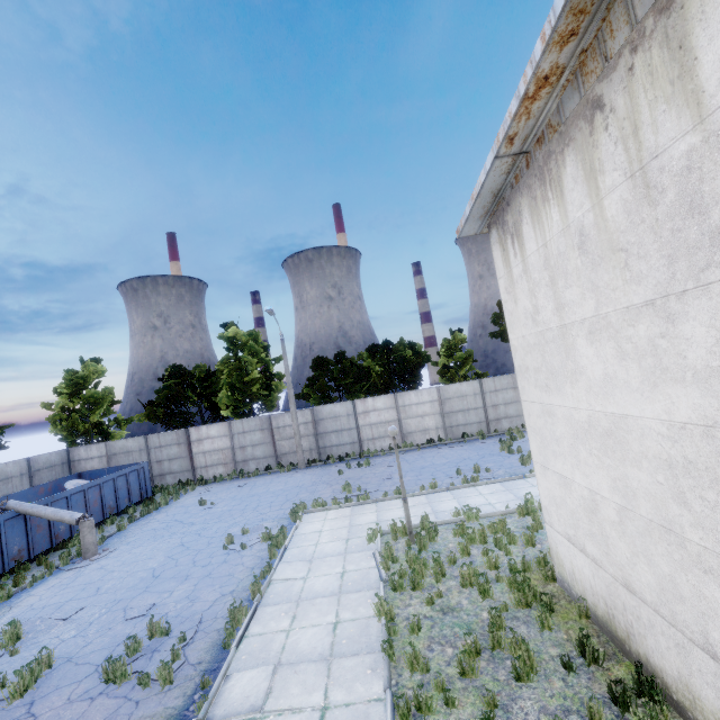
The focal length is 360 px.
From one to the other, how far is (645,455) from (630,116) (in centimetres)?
391

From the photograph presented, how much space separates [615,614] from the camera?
5.72 m

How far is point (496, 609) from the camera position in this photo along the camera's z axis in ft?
22.1

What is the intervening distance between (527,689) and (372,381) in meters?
24.8

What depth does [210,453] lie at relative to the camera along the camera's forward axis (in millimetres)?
24750

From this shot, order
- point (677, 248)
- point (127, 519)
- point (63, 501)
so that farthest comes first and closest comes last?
point (127, 519)
point (63, 501)
point (677, 248)

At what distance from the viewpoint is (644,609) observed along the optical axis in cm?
502

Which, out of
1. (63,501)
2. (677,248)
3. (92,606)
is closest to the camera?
(677,248)

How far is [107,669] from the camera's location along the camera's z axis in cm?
698

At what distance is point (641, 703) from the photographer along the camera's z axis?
16.1 feet

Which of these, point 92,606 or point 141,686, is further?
point 92,606

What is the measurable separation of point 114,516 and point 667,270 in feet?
76.3

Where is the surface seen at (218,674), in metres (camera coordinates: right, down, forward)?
(-2.64, 5.89, 6.74)

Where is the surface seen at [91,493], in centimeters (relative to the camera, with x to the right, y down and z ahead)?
(-1312, 652, 1761)

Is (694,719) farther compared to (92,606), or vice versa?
(92,606)

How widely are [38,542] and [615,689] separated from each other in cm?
1937

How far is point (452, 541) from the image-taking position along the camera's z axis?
10312 mm

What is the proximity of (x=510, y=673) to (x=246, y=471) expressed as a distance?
21594 mm

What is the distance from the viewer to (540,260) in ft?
20.3

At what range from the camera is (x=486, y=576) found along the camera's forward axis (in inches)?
304

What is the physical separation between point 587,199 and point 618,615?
6303 mm

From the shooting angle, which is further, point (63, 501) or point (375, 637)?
point (63, 501)

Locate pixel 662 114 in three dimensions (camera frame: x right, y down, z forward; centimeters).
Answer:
(294, -239, 350)
